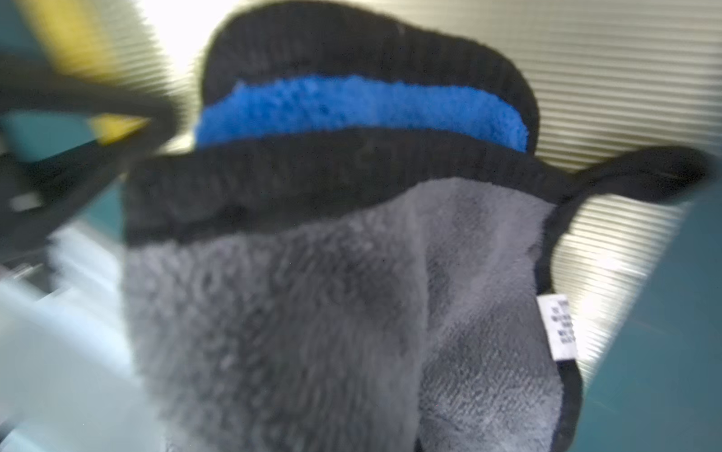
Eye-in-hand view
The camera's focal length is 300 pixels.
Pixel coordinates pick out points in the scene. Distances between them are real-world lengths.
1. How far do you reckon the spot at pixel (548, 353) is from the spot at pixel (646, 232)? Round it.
7 cm
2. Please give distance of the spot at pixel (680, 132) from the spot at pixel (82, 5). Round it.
25 cm
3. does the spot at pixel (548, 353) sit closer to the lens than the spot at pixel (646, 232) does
Yes
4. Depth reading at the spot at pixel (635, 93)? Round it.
11 cm
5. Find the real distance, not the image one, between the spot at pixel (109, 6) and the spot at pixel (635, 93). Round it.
22 cm
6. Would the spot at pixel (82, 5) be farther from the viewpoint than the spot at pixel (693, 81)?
Yes
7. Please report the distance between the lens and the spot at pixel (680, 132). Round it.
11 cm
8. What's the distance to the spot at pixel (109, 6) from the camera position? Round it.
13 cm
